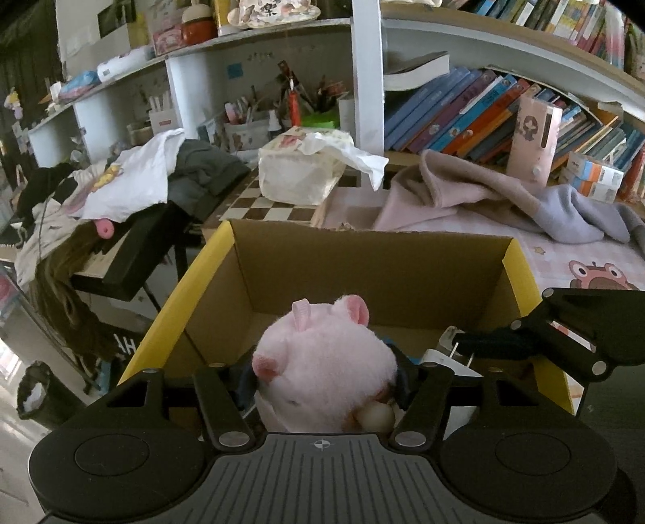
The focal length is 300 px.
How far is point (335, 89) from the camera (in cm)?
54.1
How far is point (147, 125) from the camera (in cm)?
72.8
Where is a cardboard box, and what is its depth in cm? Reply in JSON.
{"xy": [375, 266], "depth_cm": 24.8}
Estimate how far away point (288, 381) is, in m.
0.099
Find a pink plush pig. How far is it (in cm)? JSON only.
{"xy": [323, 363], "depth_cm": 9.9}
